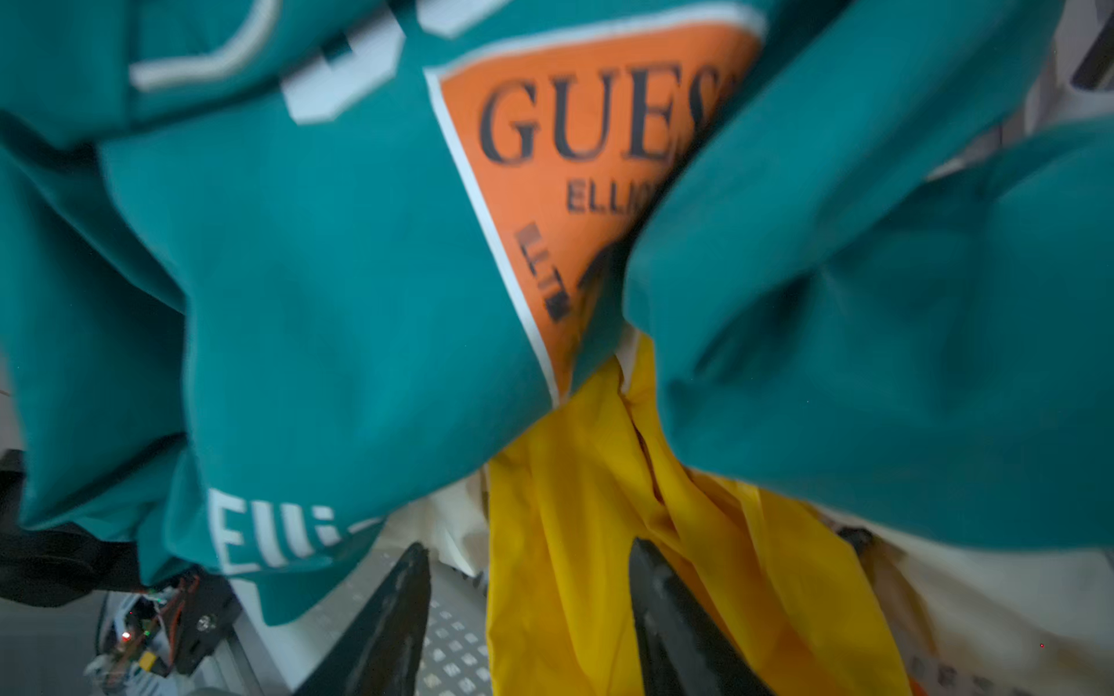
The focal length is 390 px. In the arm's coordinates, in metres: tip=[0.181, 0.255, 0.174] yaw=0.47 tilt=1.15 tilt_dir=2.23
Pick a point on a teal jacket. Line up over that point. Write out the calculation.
Teal jacket: pixel (346, 216)
Spot straight below the gripper: (608, 598)
Offset right in the image ~ -0.021 m
Offset up in the image ~ 0.060 m
Image right, in the arm's axes = (cos(yaw), sin(yaw)) = (cos(0.47), sin(0.47)) = (0.892, 0.453)
Image up, in the arm's axes = (-sin(yaw), cos(yaw)) = (-0.453, 0.892)
Move = offset right * image right + offset up * image up = -0.021 * (0.892, 0.453) + 0.060 * (-0.453, 0.892) = (-0.046, 0.044) m
Target = tip + move = (0.181, 0.255) + (-0.046, 0.044) = (0.135, 0.299) m
Length of the move = sqrt((-0.046)**2 + 0.044**2) = 0.064 m
Lined up before moving (within 0.02 m)? 0.064 >= 0.02, so no
